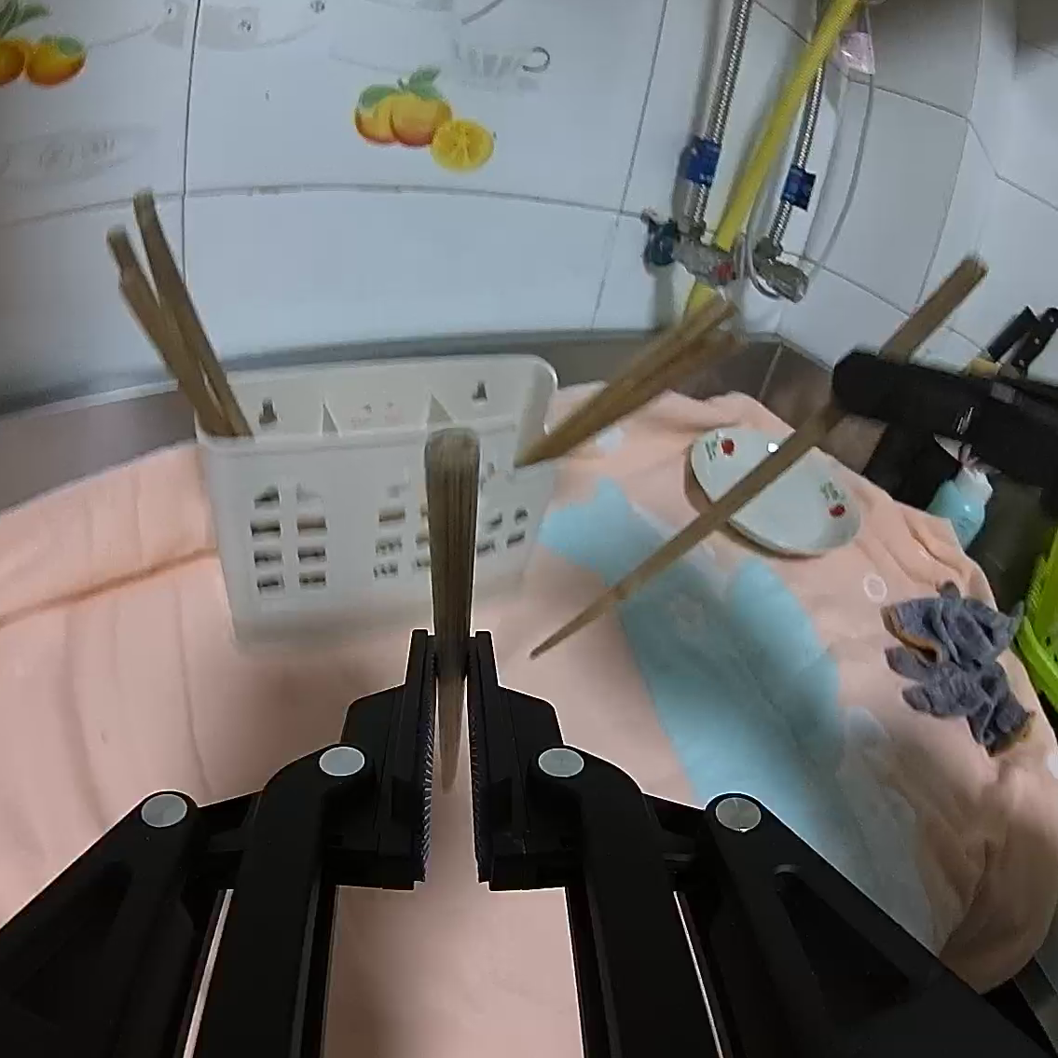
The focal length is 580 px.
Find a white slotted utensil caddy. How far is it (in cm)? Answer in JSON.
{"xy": [372, 499], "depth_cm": 26.6}
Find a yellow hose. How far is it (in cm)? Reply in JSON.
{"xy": [773, 135], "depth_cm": 36.4}
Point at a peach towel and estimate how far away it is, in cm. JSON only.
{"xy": [120, 648], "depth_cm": 28.6}
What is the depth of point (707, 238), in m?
0.467
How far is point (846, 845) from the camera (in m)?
0.237
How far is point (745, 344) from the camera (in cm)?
56.2
